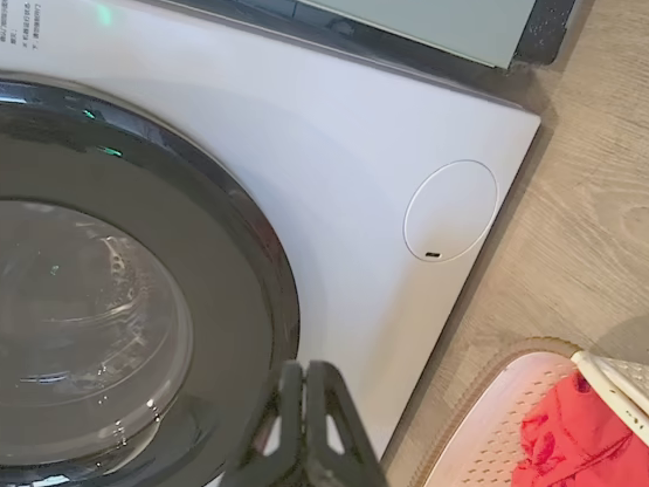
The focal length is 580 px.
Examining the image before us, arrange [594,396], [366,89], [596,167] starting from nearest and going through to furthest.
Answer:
1. [594,396]
2. [366,89]
3. [596,167]

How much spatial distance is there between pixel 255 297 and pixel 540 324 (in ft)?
0.968

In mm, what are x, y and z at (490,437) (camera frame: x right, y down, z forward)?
(141, 166, 491)

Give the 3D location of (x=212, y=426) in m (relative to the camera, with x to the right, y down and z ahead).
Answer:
(-0.118, 0.191, 0.587)

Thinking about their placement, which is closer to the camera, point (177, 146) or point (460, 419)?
point (177, 146)

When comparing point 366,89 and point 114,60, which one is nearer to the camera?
point 114,60

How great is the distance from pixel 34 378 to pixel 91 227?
0.184 m

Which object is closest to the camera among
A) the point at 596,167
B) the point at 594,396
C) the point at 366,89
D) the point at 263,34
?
the point at 594,396

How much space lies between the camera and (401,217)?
586 millimetres

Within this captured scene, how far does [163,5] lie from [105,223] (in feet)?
0.588

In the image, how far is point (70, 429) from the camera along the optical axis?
1.903 feet

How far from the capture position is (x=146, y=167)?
0.433 meters

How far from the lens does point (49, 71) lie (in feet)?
1.362

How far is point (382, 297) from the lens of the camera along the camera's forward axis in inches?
24.66

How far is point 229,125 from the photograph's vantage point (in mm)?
480

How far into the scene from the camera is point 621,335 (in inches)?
20.27

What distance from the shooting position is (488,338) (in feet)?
2.161

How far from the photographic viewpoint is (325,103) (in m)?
0.503

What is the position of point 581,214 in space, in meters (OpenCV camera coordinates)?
(0.249, -0.027, 0.574)

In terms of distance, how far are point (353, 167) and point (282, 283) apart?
0.412 feet

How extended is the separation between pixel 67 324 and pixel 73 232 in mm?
103

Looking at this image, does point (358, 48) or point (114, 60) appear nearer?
point (114, 60)

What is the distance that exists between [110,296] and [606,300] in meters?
0.459
